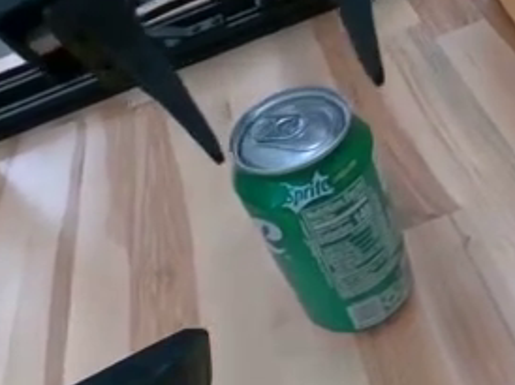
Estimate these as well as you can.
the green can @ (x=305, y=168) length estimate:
128 mm
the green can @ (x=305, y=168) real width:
59 mm
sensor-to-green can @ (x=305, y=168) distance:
251 mm
